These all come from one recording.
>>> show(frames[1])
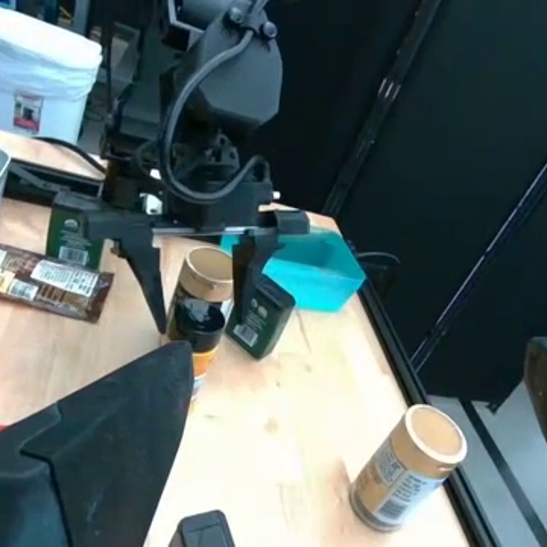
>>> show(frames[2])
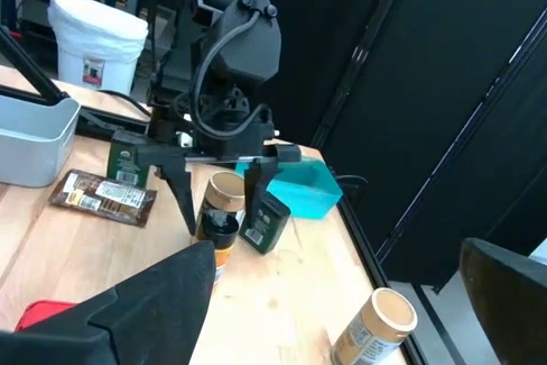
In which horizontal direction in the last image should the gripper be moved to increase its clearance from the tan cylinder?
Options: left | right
left
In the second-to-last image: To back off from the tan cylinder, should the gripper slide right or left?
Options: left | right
left
